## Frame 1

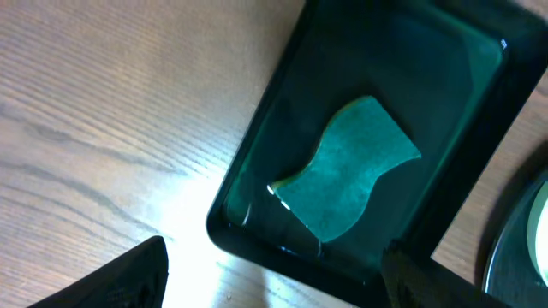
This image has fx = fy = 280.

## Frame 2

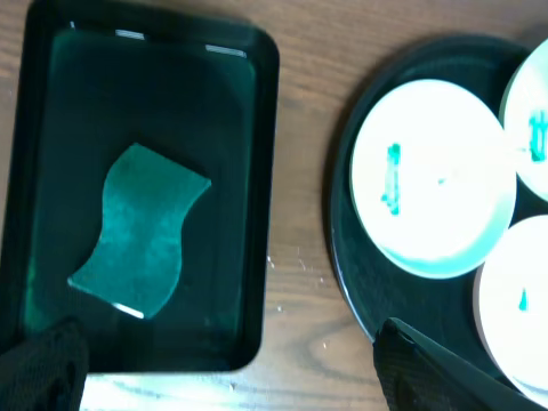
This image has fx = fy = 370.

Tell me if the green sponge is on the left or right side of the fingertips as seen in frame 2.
left

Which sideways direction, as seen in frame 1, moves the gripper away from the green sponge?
left

